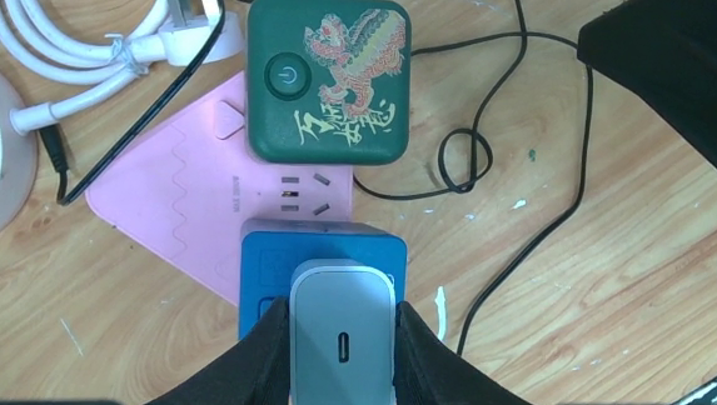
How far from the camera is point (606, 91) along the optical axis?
10.94 inches

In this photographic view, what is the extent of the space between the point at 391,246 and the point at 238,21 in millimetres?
137

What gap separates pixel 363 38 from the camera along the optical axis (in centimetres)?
18.7

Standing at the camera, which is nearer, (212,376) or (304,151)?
(212,376)

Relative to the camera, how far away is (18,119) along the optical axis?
25.5cm

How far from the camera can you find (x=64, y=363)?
279 mm

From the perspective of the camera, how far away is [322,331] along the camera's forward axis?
134mm

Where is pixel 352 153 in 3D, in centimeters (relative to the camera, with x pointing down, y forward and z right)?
(-1.7, 18.9, -0.2)

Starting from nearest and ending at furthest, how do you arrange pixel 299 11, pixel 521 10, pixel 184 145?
pixel 299 11
pixel 184 145
pixel 521 10

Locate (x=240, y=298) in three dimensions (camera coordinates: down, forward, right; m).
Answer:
(0.033, 0.184, -0.041)

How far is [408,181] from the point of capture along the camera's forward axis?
0.278 m

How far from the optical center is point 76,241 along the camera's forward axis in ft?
0.908

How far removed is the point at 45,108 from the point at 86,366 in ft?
0.441

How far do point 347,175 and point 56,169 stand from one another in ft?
0.478

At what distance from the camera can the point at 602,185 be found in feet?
0.916

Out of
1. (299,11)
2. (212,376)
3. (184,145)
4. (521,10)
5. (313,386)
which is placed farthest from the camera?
(521,10)

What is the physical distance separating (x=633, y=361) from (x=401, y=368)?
22.5cm

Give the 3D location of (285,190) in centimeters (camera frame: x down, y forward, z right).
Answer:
(-0.5, 24.3, -3.3)

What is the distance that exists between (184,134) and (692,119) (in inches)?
7.33

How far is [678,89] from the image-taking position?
0.517ft

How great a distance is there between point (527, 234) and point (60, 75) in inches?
9.68

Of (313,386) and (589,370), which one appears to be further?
(589,370)

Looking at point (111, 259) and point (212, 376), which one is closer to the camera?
point (212, 376)
